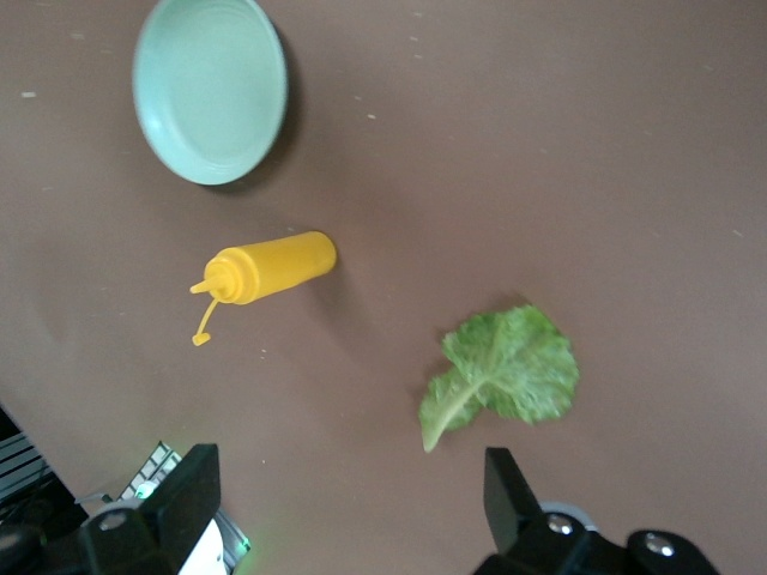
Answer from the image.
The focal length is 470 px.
Query: Locate the yellow squeeze bottle in 3D relative to the camera. Output x, y, z in millimeters, where the axes are x right, y down, z forward.
Result: (-110, -11, 357)
Query: How far is the leaf from the fingertips along the camera's axes (x right, y down, z forward)? Express x, y, z in millimeters as the signed offset from the fingertips to it.
Result: (129, 12, 259)
